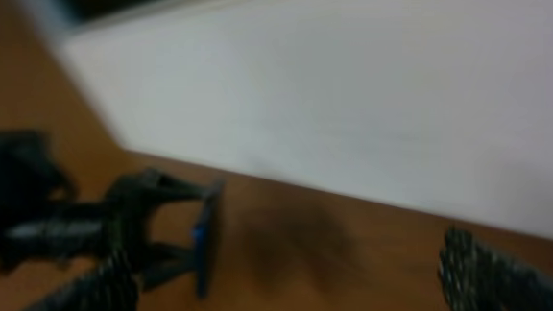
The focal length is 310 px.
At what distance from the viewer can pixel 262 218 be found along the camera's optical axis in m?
0.587

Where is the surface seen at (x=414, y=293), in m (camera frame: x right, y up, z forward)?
(0.178, -0.178, 0.399)

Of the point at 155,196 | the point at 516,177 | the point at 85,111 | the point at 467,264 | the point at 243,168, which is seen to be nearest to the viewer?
the point at 467,264

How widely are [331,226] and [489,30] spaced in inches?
13.73

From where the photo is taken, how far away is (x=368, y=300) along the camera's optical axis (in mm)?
409

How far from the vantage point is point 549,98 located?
30.7cm

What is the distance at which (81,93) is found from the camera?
907 millimetres

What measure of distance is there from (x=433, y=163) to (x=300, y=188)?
26.2 centimetres

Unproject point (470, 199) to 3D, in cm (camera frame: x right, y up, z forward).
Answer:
(27.2, -6.1, 43.3)

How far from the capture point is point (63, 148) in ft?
2.928

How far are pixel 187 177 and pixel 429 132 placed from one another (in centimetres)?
56.7

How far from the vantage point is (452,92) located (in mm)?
355

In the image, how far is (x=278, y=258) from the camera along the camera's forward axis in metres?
0.503

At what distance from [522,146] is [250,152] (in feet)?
1.502

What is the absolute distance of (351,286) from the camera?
43.1 cm

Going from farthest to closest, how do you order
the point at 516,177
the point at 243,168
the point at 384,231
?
the point at 243,168
the point at 384,231
the point at 516,177

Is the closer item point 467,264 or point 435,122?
point 467,264

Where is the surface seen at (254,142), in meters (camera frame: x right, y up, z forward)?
(-0.044, 0.026, 0.632)

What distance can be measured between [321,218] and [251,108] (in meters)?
0.233

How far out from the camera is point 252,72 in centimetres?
51.8

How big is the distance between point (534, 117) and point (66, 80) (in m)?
1.042

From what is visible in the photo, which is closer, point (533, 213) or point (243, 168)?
point (533, 213)
